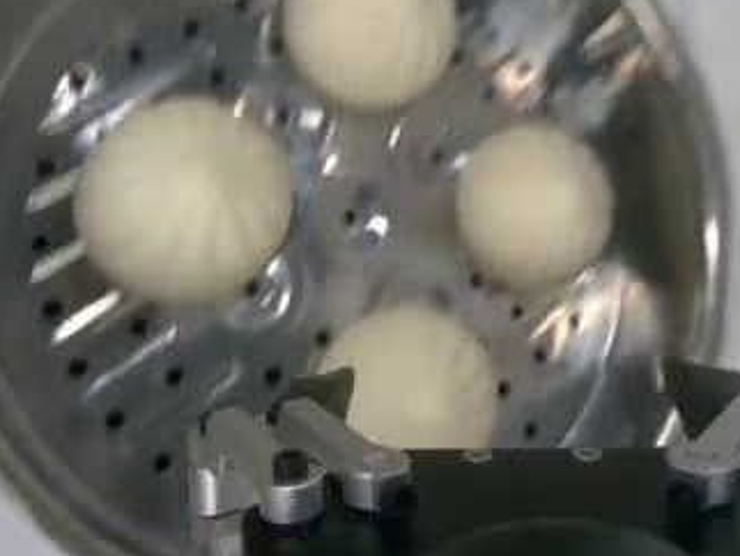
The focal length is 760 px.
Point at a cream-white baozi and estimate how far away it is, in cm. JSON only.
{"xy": [185, 191], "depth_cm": 26.0}
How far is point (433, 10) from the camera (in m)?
0.32
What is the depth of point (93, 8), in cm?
30.4
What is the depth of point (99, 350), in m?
0.28
